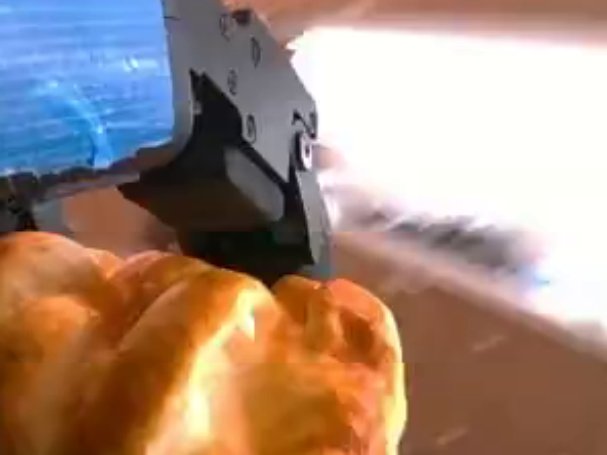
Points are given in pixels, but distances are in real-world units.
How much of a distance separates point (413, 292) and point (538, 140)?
0.509 metres

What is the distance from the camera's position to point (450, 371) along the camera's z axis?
6.706 feet

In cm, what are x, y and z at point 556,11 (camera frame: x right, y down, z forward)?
(62.7, -53.8, 219.0)

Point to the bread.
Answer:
(189, 419)

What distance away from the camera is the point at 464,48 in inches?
95.38

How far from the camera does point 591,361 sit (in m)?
1.830

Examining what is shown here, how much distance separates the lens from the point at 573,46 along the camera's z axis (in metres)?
2.170

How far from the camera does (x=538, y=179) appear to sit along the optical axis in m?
2.217

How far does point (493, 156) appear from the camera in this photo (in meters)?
2.319

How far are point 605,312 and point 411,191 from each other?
690mm

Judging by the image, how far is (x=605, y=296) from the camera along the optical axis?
2.034 m

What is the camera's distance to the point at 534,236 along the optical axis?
2185 mm

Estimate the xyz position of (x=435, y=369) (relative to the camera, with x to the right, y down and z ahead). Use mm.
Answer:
(328, 362, 2071)
